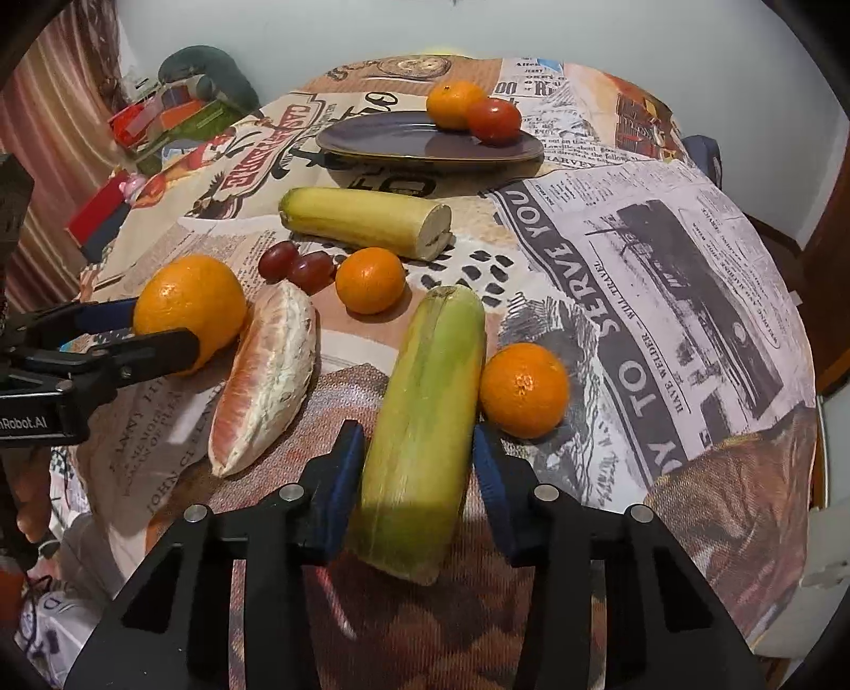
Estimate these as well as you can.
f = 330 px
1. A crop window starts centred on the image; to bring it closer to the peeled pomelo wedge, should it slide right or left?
Left.
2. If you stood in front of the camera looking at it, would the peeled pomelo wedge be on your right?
Yes.
